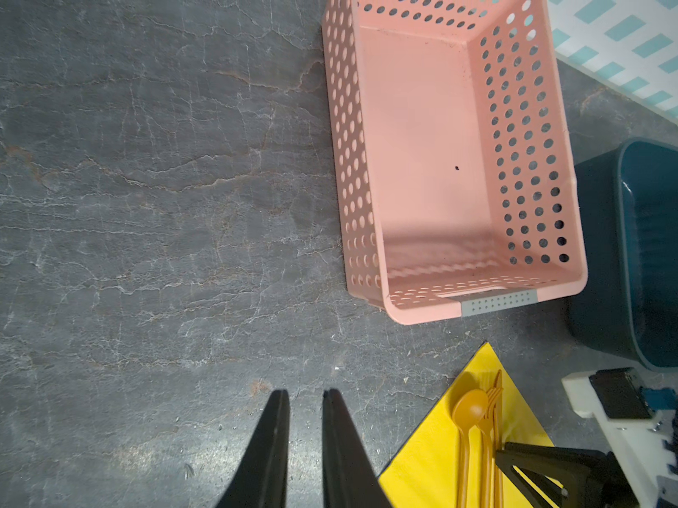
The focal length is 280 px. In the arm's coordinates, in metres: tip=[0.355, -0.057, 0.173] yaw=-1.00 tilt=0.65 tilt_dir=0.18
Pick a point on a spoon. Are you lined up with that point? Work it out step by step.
Spoon: at (473, 404)
Spot straight below the gripper: (248, 331)
Error right in the image: about 0.225 m
Error up in the image: about -0.075 m
Image right, in the arm's axes = (cos(yaw), sin(yaw)) = (cos(-1.00), sin(-1.00)) = (0.540, -0.841)
Image up, in the arm's axes = (-sin(yaw), cos(yaw)) = (0.841, 0.540)
Move = error right * image right + error up * image up = 0.225 * (0.540, -0.841) + (-0.075) * (0.841, 0.540) = (0.058, -0.230) m
Goal = tip + move = (0.355, -0.057) + (0.058, -0.230) = (0.413, -0.287) m
Length of the move = sqrt(0.058^2 + (-0.230)^2) = 0.237 m
Lined up (within 0.02 m)? 0.237 >= 0.02, so no
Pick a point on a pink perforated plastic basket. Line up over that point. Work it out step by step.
Pink perforated plastic basket: at (456, 178)
Spot straight below the gripper: (248, 331)
Error right in the image: about 0.229 m
Error up in the image: about 0.151 m
Image right, in the arm's axes = (cos(yaw), sin(yaw)) = (cos(-1.00), sin(-1.00)) = (0.540, -0.841)
Image up, in the arm's axes = (-sin(yaw), cos(yaw)) = (0.841, 0.540)
Move = error right * image right + error up * image up = 0.229 * (0.540, -0.841) + 0.151 * (0.841, 0.540) = (0.251, -0.111) m
Goal = tip + move = (0.355, -0.057) + (0.251, -0.111) = (0.606, -0.168) m
Length of the move = sqrt(0.251^2 + (-0.111)^2) = 0.274 m
Lined up already (within 0.02 m)? 0.274 >= 0.02, so no
